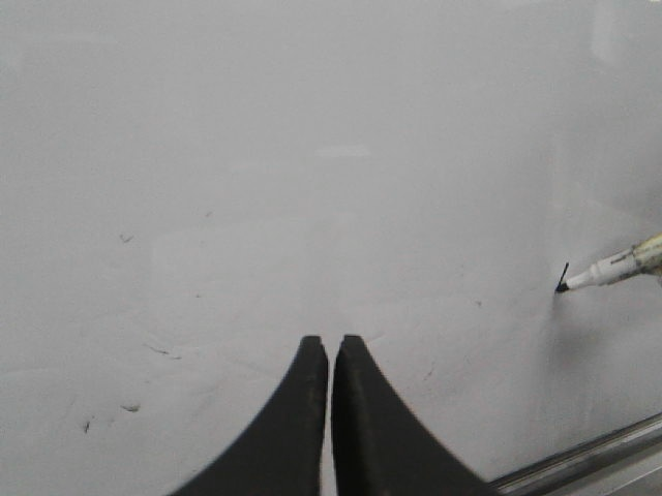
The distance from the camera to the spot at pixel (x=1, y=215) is 6.8in.
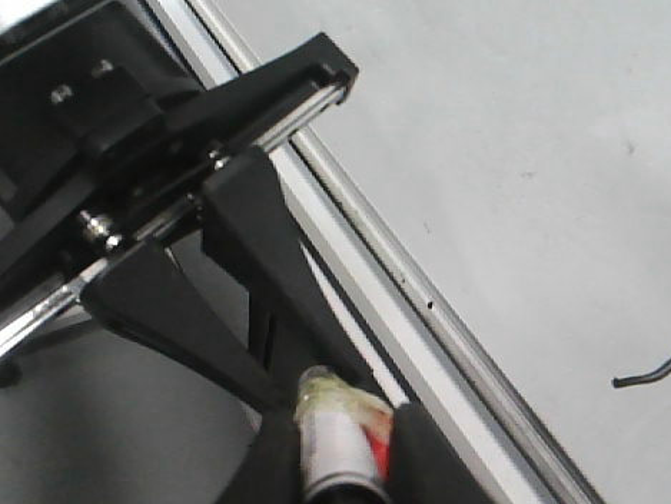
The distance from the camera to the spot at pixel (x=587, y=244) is 9.4in.
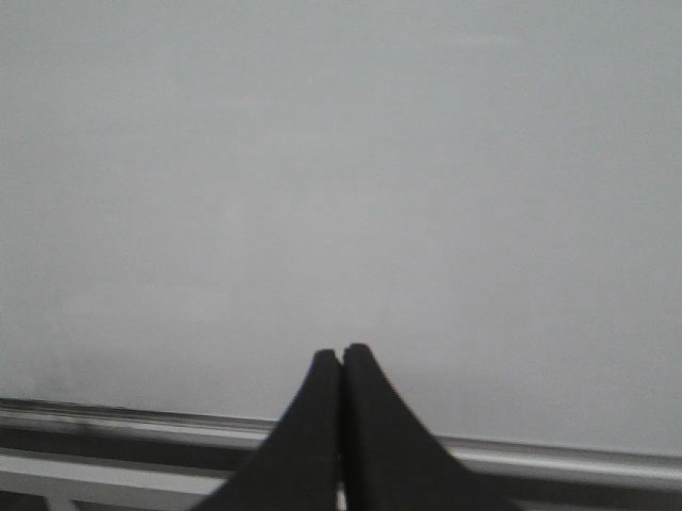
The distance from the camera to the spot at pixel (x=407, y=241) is 9.4in.
